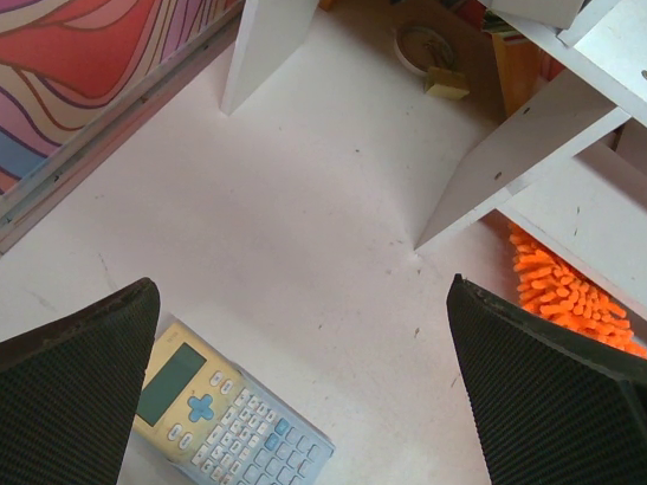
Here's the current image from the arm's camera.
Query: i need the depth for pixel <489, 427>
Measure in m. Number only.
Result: 0.12
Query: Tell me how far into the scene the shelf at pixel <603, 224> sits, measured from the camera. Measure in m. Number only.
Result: 0.41
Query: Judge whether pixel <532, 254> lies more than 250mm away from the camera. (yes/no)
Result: Yes
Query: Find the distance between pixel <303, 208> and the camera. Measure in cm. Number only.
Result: 46
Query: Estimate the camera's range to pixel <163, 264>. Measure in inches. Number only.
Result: 15
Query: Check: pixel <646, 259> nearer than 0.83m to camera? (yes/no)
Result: Yes
